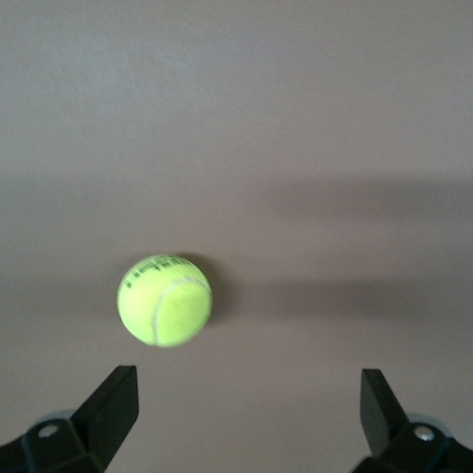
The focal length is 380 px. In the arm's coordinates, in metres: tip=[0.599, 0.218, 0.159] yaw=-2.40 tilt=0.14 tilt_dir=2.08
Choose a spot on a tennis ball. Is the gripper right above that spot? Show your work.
Tennis ball: pixel (164, 295)
Going straight down, the gripper lands at: (268, 258)
Offset right in the image ≈ -0.075 m
Offset up in the image ≈ -0.011 m
Image right, in the arm's axes = (cos(yaw), sin(yaw)) = (cos(-2.40), sin(-2.40)) = (-0.737, -0.675)
Image up, in the arm's axes = (-sin(yaw), cos(yaw)) = (0.675, -0.737)
Move = offset right · image right + offset up · image up = -0.075 · (-0.737, -0.675) + (-0.011) · (0.675, -0.737) = (0.048, 0.059) m
New position = tip + move = (0.599, 0.218) + (0.048, 0.059) = (0.647, 0.277) m
Length of the move = √(0.048² + 0.059²) = 0.076 m
Lined up (within 0.02 m)? 0.076 ≥ 0.02, so no
